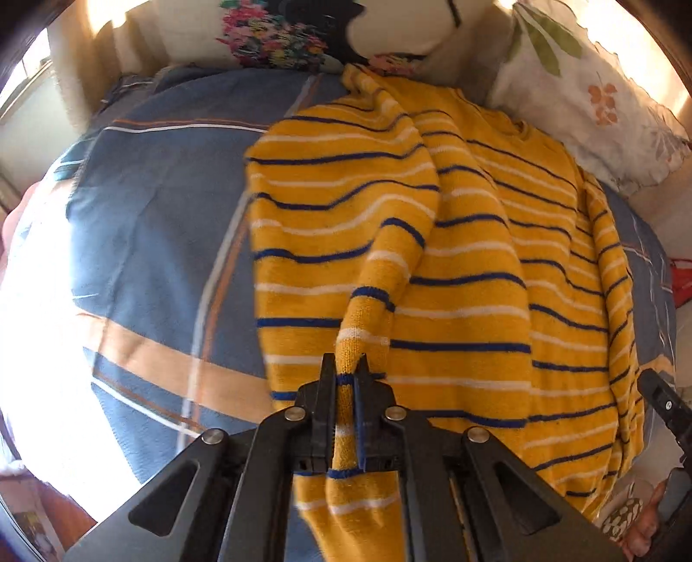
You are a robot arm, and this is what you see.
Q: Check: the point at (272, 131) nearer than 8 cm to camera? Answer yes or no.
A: no
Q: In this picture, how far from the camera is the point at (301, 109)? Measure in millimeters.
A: approximately 193 mm
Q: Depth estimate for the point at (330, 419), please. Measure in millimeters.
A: approximately 75 mm
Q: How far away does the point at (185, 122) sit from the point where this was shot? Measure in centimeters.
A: approximately 17.7 cm
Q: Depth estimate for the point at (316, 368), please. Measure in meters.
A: approximately 0.110 m
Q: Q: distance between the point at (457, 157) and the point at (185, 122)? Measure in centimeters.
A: approximately 23.5 cm
